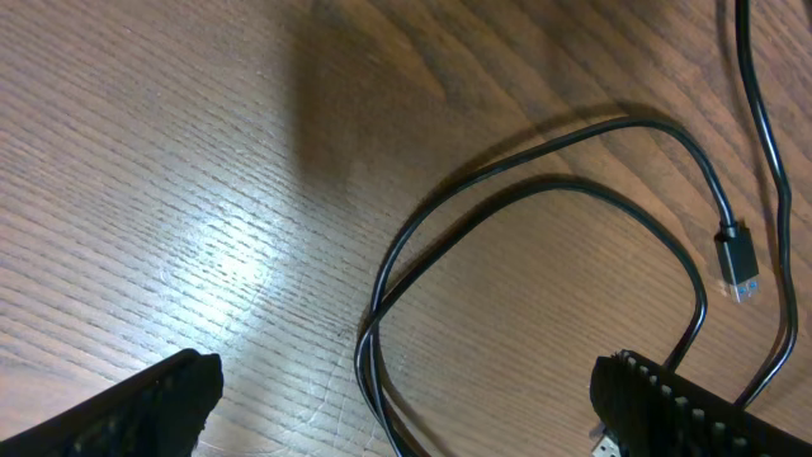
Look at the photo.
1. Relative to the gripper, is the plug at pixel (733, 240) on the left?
no
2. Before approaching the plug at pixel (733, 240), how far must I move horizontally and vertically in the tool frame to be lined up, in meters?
0.161 meters right and 0.021 meters down
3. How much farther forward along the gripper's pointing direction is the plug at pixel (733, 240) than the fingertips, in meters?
0.107 meters
